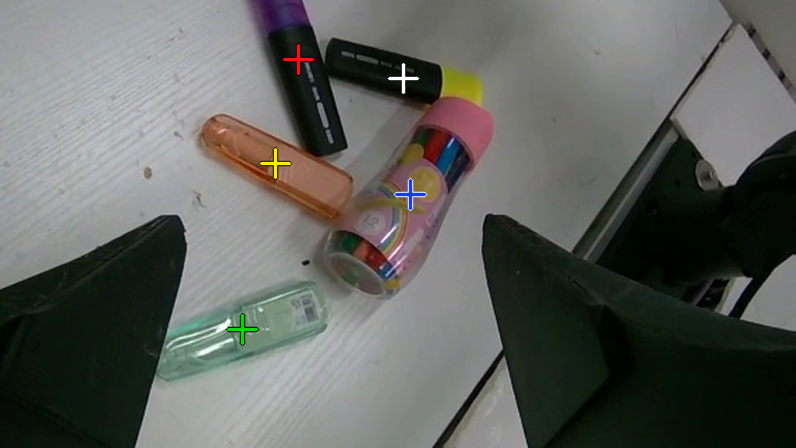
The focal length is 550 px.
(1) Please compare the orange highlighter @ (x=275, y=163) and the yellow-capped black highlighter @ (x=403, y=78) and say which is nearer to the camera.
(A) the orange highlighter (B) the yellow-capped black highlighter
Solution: A
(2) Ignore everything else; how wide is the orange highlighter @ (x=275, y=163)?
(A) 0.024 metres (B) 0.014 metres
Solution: A
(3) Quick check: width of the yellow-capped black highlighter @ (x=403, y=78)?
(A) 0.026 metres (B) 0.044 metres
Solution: A
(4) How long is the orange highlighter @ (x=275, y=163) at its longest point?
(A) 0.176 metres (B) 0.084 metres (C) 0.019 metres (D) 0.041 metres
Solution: B
